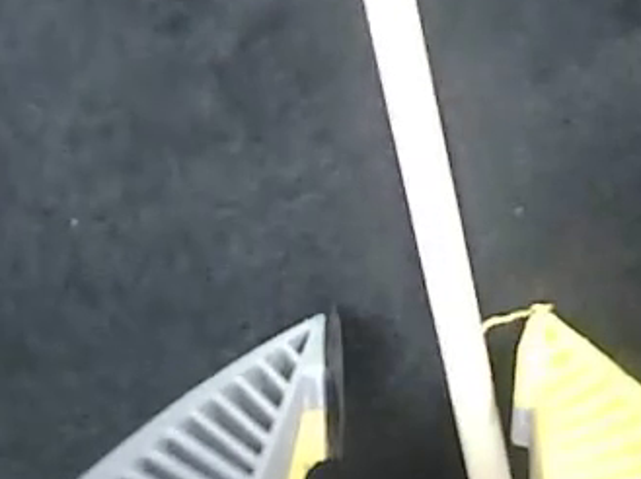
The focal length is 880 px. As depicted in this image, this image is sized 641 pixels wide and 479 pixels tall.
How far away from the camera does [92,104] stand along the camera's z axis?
4.80 inches

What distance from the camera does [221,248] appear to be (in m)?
0.128

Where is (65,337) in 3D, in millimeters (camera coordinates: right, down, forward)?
(-38, 14, 134)

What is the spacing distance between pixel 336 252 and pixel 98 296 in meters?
0.035

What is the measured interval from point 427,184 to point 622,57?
3.1 centimetres

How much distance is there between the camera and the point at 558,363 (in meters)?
0.114

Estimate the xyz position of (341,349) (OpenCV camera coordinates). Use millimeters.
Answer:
(3, 16, 131)

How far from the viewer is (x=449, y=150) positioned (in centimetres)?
11.9

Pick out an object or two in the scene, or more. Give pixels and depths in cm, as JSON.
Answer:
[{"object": "chopstick", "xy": [412, 84], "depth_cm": 11.7}]

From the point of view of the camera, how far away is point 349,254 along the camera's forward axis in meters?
0.127

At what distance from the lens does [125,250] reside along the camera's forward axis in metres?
0.129

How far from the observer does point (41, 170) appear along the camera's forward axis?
126 millimetres

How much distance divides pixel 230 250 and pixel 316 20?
35mm

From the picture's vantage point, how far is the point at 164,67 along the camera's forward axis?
0.391 ft
